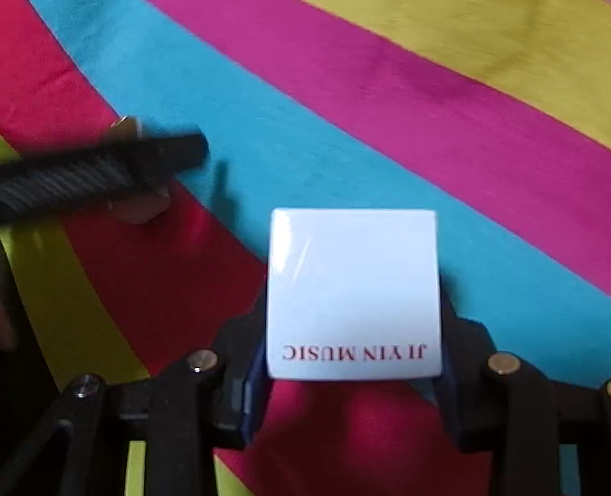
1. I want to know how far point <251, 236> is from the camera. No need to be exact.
About 17 cm
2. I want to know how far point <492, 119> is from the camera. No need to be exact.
About 13 cm
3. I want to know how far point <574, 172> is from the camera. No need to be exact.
About 12 cm
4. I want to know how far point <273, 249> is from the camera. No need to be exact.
About 10 cm
